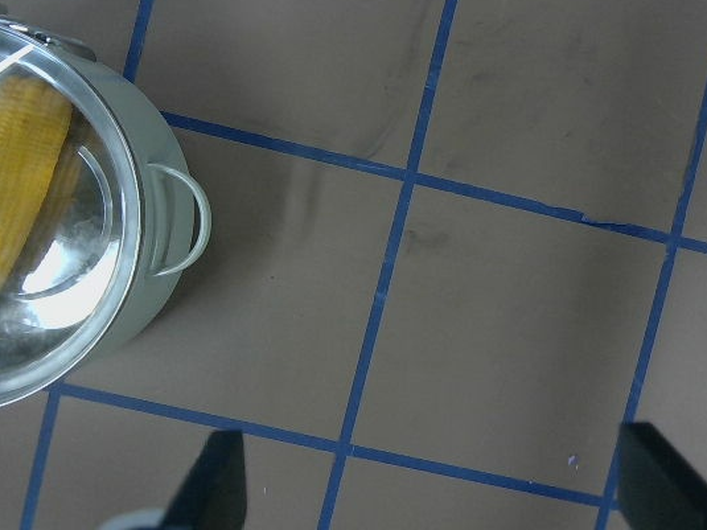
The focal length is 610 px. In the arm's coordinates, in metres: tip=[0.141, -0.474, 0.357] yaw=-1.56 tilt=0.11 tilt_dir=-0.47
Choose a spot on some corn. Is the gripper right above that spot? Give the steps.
Corn: pixel (24, 132)
Where the gripper would land: (375, 285)
Offset right in the picture ≈ -0.235 m
Offset up in the picture ≈ 0.119 m
Picture right, in the arm's axes = (cos(yaw), sin(yaw)) = (cos(-1.56), sin(-1.56)) = (0.011, -1.000)
Picture up, in the arm's axes = (-sin(yaw), cos(yaw)) = (1.000, 0.011)
Move = offset right × picture right + offset up × picture up = -0.235 × (0.011, -1.000) + 0.119 × (1.000, 0.011) = (0.116, 0.236) m
New position = tip + move = (0.141, -0.474) + (0.116, 0.236) = (0.257, -0.238) m
Length of the move = √(0.116² + 0.236²) = 0.263 m
Lined up (within 0.02 m)? 0.263 ≥ 0.02, so no
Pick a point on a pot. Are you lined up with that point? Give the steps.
Pot: pixel (79, 200)
Where the gripper would land: (375, 285)
Offset right in the picture ≈ -0.211 m
Offset up in the picture ≈ 0.074 m
Picture right, in the arm's axes = (cos(yaw), sin(yaw)) = (cos(-1.56), sin(-1.56)) = (0.011, -1.000)
Picture up, in the arm's axes = (-sin(yaw), cos(yaw)) = (1.000, 0.011)
Move = offset right × picture right + offset up × picture up = -0.211 × (0.011, -1.000) + 0.074 × (1.000, 0.011) = (0.072, 0.212) m
New position = tip + move = (0.141, -0.474) + (0.072, 0.212) = (0.213, -0.262) m
Length of the move = √(0.072² + 0.212²) = 0.224 m
Lined up (within 0.02 m)? 0.224 ≥ 0.02, so no
